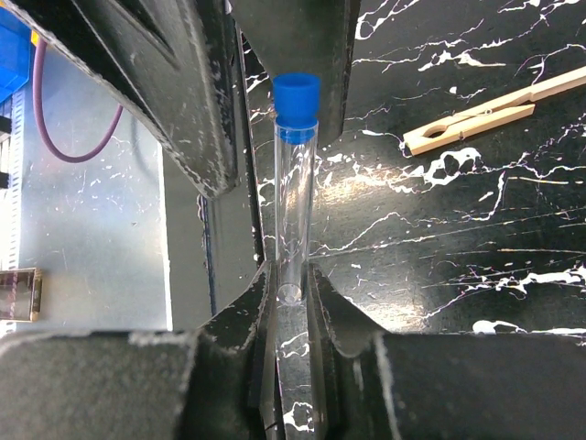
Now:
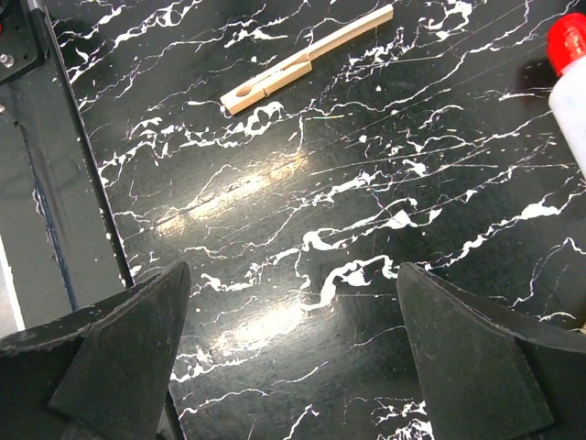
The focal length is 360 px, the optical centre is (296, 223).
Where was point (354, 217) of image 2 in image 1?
[552, 321]
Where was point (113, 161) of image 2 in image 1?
[273, 181]
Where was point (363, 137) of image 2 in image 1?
out of view
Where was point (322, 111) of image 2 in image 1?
[536, 171]
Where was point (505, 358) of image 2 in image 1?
on the gripper
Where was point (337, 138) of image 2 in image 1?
[550, 212]
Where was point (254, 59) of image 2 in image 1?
[453, 89]
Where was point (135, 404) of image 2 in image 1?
on the gripper
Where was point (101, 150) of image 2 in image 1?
[263, 167]
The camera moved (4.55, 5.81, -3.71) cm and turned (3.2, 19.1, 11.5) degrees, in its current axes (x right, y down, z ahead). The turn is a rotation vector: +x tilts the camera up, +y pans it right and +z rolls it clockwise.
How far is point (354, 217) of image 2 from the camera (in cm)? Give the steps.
In image 1: (552, 321)
Lens distortion: small
Corrected for the turn = (552, 321) rotated by (-3.2, -19.1, -11.5) degrees = (417, 291)
Disparity in y = 291 − 217 = 74 px
Pixels from centre = 291 − 223 = 68 px
Depth = (focal length × move down − pixels from centre × move ahead) ÷ disparity = (360 × 5.81 − 68 × (-3.71)) ÷ 74 = (2091.6 − (-252.28)) ÷ 74 = 2343.88 ÷ 74 = 31.7 cm
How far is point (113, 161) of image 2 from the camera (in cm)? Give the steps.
In image 1: (273, 181)
Lens distortion: small
Corrected for the turn = (273, 181) rotated by (-3.2, -19.1, -11.5) degrees = (139, 217)
Disparity in y = 217 − 161 = 56 px
Pixels from centre = 217 − 223 = -6 px
Depth = (focal length × move down − pixels from centre × move ahead) ÷ disparity = (360 × 5.81 − (-6) × (-3.71)) ÷ 56 = (2091.6 − 22.26) ÷ 56 = 2069.34 ÷ 56 = 37.0 cm
